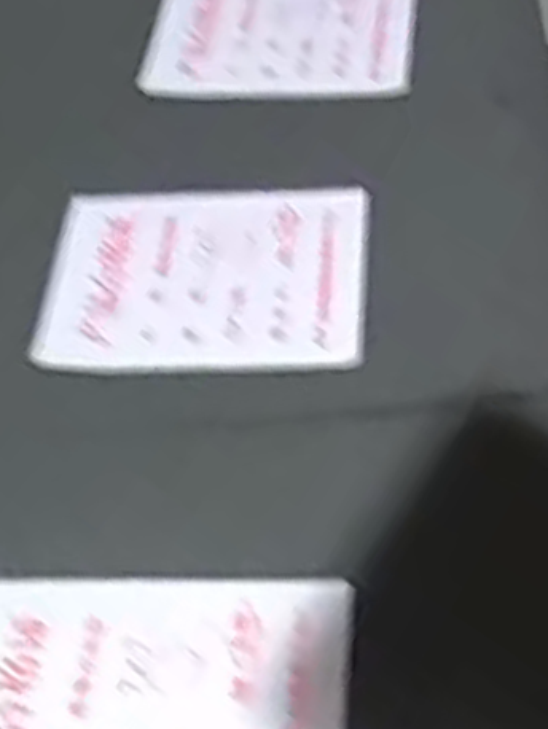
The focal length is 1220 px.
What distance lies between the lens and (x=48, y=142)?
860 millimetres

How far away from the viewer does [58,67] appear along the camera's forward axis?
2.798 ft

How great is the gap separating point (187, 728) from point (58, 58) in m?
0.619

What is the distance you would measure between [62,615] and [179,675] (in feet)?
0.124

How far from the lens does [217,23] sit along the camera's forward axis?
0.495 m

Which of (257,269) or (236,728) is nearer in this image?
(236,728)

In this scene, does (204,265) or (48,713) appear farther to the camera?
(204,265)

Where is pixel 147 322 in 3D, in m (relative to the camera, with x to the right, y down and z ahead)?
(-0.042, -0.014, 0.411)

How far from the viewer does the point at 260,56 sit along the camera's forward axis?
1.579 ft

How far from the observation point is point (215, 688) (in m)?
0.336

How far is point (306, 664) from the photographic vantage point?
0.337 meters

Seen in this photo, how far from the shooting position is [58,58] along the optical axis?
853 mm

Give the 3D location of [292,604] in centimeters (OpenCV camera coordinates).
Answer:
(0.6, 6.5, 34.5)

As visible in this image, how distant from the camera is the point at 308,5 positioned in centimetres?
49.4

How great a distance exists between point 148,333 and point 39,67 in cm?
50.1

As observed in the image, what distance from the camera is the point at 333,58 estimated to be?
0.475 metres

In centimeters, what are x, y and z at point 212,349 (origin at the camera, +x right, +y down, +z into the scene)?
(-2.0, -0.5, 40.1)

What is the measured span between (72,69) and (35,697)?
1.955ft

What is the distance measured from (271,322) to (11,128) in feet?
1.664

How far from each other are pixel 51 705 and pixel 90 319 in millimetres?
127
